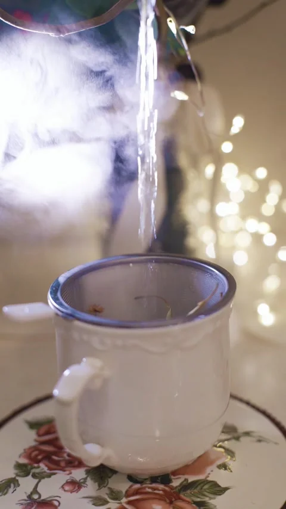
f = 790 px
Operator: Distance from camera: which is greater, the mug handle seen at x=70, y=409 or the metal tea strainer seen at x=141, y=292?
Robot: The farther one is the metal tea strainer.
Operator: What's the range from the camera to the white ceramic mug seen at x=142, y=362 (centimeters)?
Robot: I'd estimate 31.5 cm.
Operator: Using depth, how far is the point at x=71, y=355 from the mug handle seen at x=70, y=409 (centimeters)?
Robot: Best guess: 3.1 cm.
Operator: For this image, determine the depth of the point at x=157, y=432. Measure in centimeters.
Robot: That's 32.2 cm.
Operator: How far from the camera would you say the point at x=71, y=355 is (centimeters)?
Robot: Somewhere near 33.0 cm.
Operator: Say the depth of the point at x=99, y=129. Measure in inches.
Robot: The depth is 19.6 in.
